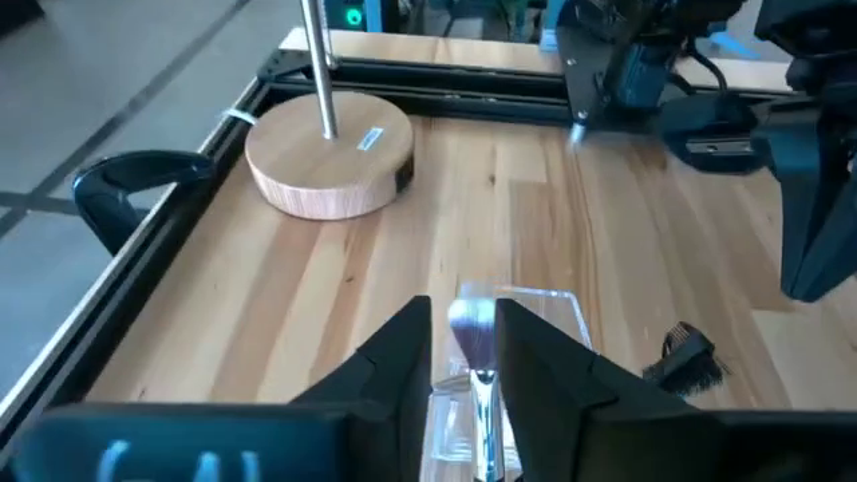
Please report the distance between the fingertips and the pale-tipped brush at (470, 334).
21 millimeters in a straight line.
